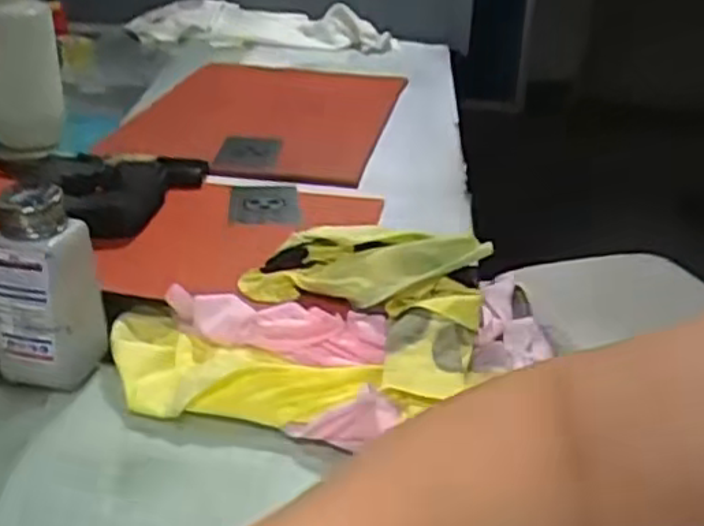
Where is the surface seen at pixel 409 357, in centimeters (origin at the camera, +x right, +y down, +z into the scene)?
(3.7, 6.1, 52.1)

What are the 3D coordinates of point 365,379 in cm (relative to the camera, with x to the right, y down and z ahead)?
(0.9, 7.5, 51.9)

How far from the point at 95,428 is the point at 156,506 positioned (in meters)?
0.078

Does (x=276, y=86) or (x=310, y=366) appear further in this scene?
(x=276, y=86)

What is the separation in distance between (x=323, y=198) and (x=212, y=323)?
0.774ft

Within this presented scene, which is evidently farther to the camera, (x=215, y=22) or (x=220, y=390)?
(x=215, y=22)

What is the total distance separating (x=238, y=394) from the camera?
50.7 cm

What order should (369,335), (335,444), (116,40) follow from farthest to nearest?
(116,40)
(369,335)
(335,444)

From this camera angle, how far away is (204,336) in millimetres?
569

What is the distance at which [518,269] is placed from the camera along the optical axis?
1.210 meters

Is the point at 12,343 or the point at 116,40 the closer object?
the point at 12,343

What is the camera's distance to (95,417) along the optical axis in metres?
0.508

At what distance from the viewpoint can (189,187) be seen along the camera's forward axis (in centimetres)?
76.8

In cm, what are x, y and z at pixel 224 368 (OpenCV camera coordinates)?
(-8.2, 6.8, 52.5)

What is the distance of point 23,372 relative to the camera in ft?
1.729

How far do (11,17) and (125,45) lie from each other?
0.550 meters

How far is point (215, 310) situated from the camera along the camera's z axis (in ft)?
1.874

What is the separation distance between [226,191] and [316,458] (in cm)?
34.9

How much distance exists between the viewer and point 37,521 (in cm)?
43.6

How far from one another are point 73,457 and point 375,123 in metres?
0.826

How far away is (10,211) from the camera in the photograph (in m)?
0.488

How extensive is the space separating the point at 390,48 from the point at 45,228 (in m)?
0.945

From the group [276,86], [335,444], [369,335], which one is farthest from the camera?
[276,86]
